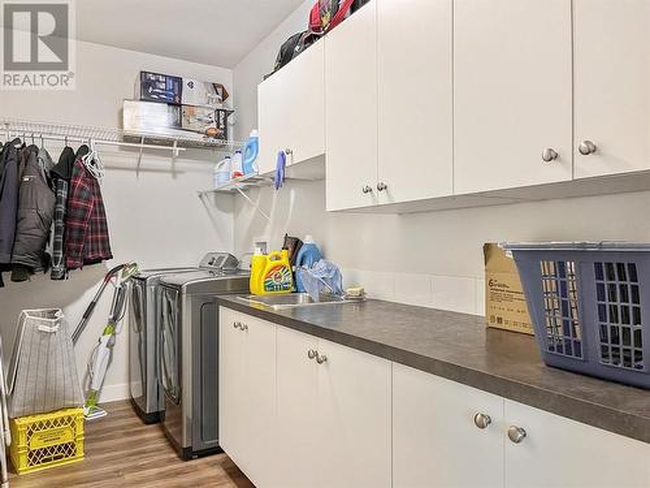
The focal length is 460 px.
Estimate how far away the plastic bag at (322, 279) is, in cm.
235.9
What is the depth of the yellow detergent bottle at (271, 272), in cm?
246.3
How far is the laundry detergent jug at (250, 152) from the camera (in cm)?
276.8
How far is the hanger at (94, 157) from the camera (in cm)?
317.5
